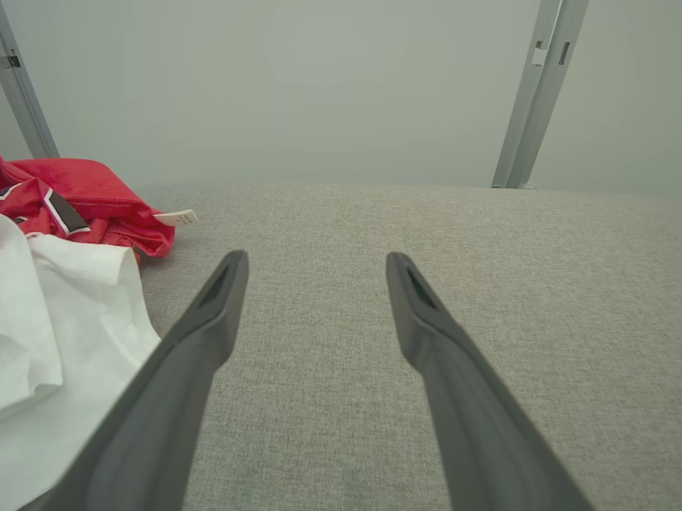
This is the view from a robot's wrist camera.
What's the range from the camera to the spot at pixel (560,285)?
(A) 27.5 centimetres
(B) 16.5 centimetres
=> (A) 27.5 centimetres
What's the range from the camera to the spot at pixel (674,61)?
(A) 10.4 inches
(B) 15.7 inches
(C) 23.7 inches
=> (C) 23.7 inches
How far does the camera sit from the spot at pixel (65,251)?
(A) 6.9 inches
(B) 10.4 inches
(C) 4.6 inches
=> (A) 6.9 inches
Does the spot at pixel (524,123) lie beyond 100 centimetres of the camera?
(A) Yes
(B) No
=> (B) No
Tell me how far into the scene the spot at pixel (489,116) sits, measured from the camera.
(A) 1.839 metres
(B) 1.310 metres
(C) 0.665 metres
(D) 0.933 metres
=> (C) 0.665 metres
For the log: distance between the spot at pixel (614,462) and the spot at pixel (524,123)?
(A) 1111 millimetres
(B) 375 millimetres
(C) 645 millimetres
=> (C) 645 millimetres
